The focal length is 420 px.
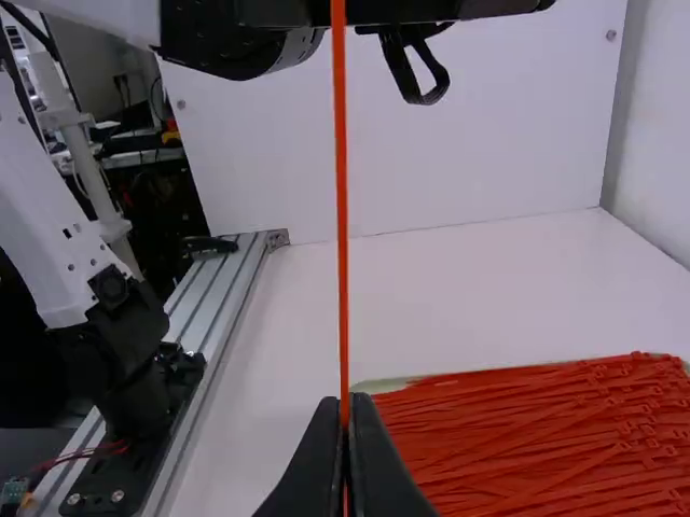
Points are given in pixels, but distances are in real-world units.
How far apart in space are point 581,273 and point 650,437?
0.303 m

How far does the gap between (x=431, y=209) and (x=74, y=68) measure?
132.3 cm

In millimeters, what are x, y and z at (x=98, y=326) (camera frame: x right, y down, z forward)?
(-195, 50, 331)

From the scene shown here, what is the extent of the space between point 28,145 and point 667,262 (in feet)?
2.578

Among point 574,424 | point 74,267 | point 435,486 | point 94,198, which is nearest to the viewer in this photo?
point 74,267

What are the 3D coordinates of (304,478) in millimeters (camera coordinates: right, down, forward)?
(-6, 31, 60)

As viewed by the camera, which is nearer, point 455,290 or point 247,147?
point 455,290

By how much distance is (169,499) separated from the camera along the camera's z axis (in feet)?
1.269

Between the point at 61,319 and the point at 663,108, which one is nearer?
the point at 61,319

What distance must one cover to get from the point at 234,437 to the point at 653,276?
0.601 m

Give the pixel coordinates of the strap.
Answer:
[340, 215]

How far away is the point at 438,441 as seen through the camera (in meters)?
0.403

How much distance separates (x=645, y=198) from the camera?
0.713m

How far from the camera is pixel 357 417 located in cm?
7.9

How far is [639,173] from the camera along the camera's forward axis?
72.0cm

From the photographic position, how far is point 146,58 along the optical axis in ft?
5.418

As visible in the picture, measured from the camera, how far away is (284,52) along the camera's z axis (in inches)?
7.67

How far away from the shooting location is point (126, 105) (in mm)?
1625
